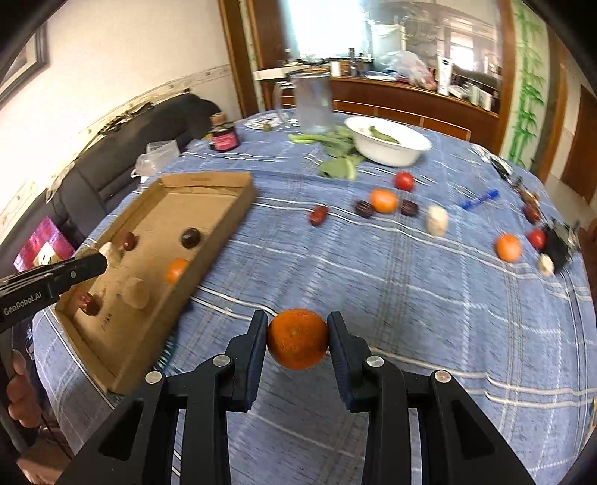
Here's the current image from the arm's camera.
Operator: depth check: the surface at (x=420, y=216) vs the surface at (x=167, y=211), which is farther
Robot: surface at (x=167, y=211)
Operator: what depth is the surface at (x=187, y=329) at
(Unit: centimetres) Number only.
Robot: 19.8
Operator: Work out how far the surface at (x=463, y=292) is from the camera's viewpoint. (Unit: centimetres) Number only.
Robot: 18.7
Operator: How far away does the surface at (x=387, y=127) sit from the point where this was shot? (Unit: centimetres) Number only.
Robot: 37.1
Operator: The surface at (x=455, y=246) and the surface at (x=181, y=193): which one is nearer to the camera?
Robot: surface at (x=455, y=246)
